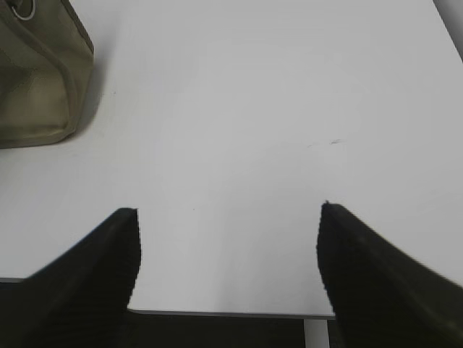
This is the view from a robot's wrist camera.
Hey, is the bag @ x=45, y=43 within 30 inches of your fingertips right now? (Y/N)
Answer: Y
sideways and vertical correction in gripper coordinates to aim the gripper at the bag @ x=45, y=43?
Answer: 7.3 inches to the left, 1.2 inches up
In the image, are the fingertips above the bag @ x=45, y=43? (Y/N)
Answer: N
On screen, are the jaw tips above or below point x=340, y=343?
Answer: above
